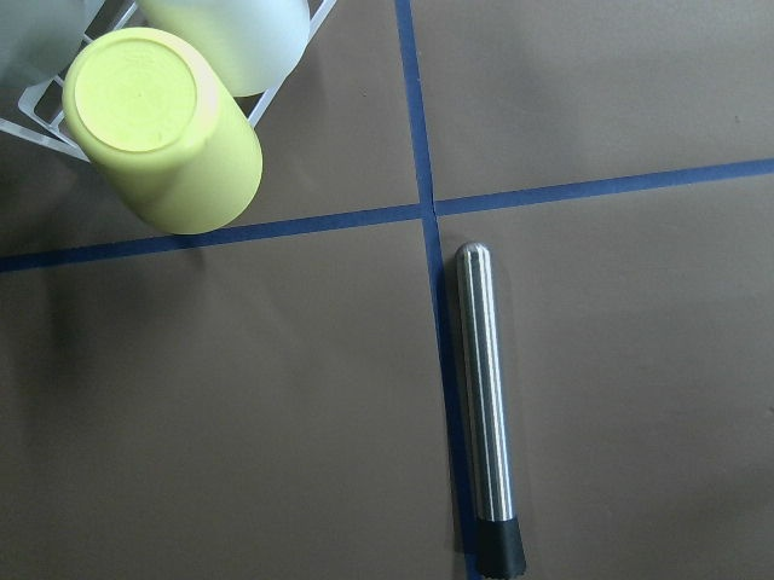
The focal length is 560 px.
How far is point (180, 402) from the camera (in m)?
0.366
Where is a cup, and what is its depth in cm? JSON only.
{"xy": [151, 115], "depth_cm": 20.9}
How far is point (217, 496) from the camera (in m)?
0.367
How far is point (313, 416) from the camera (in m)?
0.366
